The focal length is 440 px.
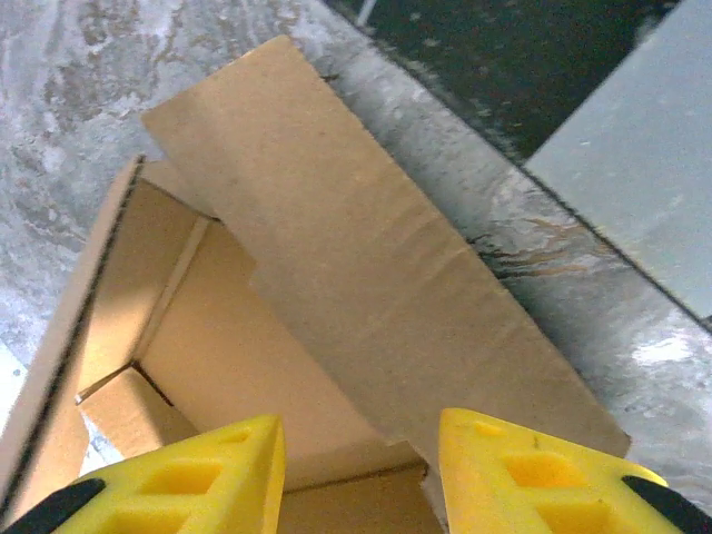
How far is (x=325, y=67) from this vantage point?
0.444 feet

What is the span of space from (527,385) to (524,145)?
0.073m

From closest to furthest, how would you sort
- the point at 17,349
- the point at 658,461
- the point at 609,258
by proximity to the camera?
the point at 609,258
the point at 658,461
the point at 17,349

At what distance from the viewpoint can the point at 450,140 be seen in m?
0.125

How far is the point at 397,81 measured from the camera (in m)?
0.125

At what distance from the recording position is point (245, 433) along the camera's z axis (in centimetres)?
8.1

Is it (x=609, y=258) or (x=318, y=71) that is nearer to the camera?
(x=609, y=258)

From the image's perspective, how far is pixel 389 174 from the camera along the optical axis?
0.123 m

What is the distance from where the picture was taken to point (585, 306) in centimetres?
12.6

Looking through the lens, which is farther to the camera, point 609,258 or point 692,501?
point 692,501

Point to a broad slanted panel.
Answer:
(367, 289)

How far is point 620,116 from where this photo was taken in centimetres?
6.6

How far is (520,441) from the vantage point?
0.246 feet

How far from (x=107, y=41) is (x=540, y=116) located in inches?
7.70

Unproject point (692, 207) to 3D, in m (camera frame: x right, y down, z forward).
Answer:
(0.052, -0.009, 0.066)

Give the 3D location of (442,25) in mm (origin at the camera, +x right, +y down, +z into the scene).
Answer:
(14, -41, 73)

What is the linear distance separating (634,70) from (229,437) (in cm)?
8.9

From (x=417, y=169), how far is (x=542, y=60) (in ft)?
0.223
